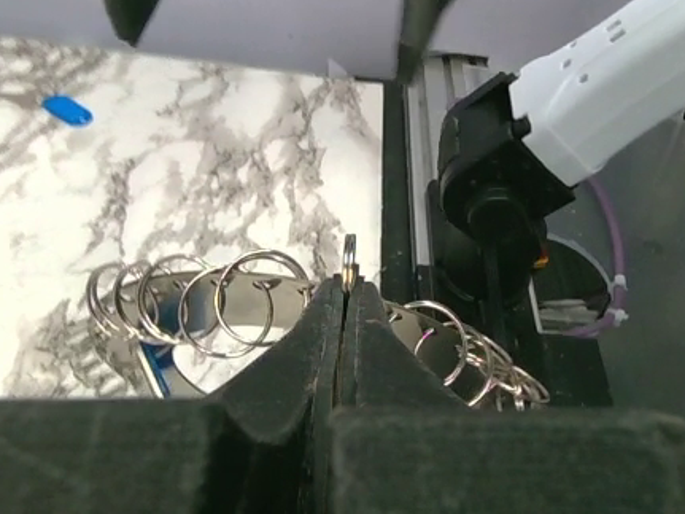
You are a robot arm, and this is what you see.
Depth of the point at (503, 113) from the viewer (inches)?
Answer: It's roughly 13.6in from the lens.
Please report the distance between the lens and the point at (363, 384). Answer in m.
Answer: Depth: 0.086m.
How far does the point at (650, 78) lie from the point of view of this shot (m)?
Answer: Roughly 0.294m.
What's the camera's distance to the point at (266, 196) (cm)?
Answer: The point at (266, 196) sits about 49.7cm away.
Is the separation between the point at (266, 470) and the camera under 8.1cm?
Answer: Yes
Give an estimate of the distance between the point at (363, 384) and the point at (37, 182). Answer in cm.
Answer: 46.7cm or so.
